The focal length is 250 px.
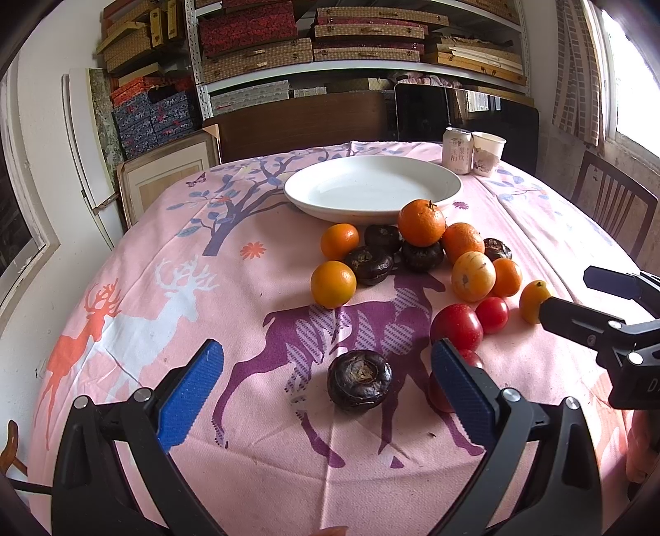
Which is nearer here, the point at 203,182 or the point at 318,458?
the point at 318,458

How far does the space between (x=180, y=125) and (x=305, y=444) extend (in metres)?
1.474

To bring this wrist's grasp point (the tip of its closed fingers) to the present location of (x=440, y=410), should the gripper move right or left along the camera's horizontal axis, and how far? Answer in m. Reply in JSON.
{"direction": "right", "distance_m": 0.074}

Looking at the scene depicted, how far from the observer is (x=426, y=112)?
3.145 feet

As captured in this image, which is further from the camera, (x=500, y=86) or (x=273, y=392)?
(x=500, y=86)

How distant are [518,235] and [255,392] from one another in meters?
0.350

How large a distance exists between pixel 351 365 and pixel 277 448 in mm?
72

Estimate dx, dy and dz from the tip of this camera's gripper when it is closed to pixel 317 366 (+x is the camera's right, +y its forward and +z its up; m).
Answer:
(-0.006, 0.043, -0.034)

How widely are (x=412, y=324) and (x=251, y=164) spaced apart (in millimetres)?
535

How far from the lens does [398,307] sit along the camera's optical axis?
8.14 inches

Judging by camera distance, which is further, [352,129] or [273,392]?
[352,129]

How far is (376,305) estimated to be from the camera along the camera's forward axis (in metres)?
0.211

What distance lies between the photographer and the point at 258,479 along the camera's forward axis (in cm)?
11.0

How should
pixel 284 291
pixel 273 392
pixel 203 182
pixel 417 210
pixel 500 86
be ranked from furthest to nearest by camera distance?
pixel 500 86 > pixel 203 182 > pixel 284 291 > pixel 417 210 > pixel 273 392

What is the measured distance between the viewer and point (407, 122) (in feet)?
3.266

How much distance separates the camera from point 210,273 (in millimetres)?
266

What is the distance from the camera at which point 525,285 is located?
20.3 cm

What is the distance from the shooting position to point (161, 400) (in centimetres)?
6.2

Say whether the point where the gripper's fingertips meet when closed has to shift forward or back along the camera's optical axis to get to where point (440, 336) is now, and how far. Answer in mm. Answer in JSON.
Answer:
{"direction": "forward", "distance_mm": 24}

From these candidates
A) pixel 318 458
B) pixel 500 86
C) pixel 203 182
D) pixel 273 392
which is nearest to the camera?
pixel 318 458

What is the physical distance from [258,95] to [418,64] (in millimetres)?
820

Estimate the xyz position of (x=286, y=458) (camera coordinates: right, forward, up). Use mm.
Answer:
(-24, 122, -113)

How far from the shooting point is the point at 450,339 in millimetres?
148

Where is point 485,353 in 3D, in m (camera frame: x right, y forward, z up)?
(0.122, 0.160, -0.063)

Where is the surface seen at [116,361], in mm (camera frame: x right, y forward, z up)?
(-202, 170, -87)

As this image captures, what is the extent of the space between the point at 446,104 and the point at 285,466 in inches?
53.82

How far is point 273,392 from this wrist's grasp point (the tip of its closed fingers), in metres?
0.068
